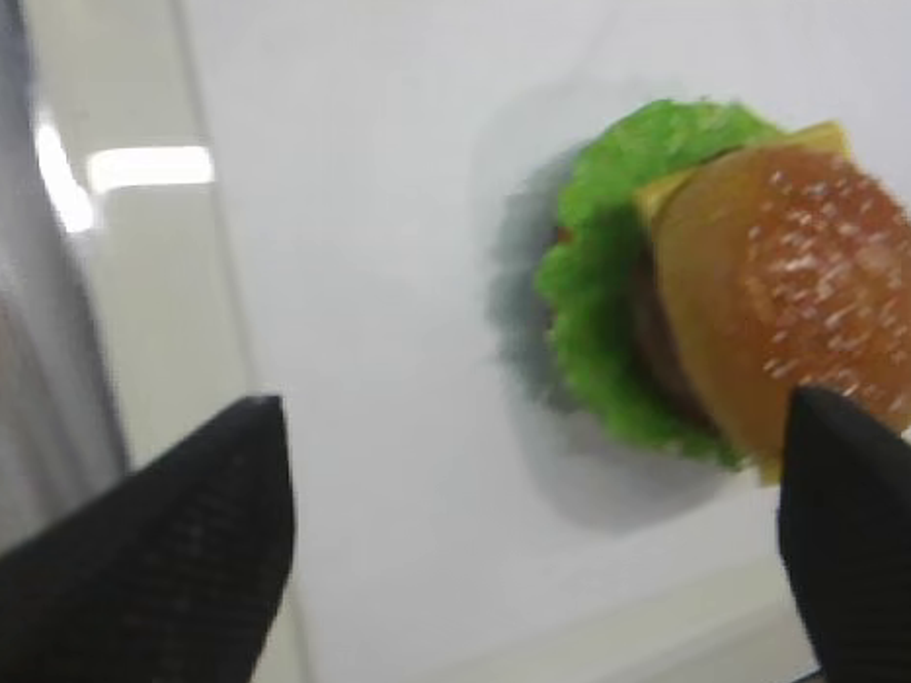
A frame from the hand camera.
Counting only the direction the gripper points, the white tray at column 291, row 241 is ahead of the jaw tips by 0.141 m.
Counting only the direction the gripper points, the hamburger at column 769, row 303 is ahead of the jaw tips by 0.116 m.
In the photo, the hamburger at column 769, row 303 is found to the right of the gripper.
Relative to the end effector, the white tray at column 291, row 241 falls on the left.
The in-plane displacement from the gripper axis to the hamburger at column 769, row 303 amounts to 0.060 m to the right and 0.023 m down.
